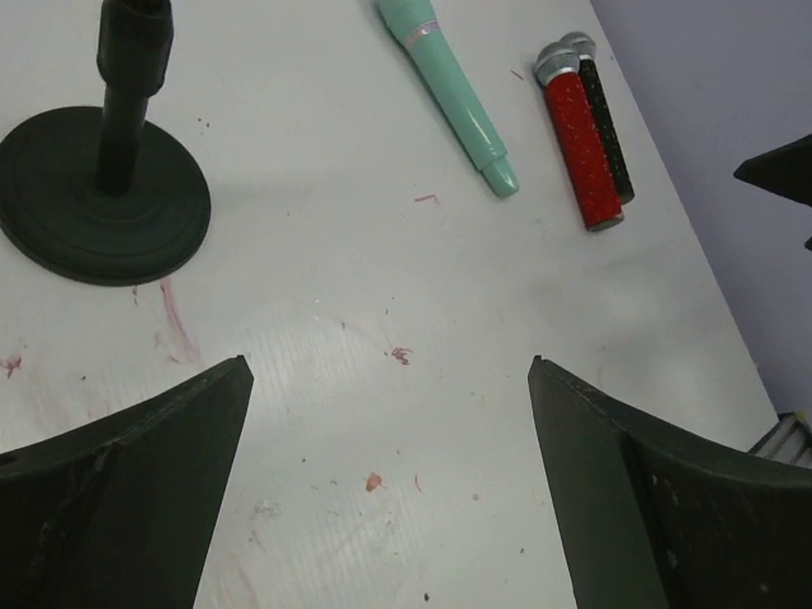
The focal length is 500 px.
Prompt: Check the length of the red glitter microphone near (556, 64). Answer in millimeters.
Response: 228 mm.

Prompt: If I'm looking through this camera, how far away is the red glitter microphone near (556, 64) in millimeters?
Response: About 570 mm from the camera.

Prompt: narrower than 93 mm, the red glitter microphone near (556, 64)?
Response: yes

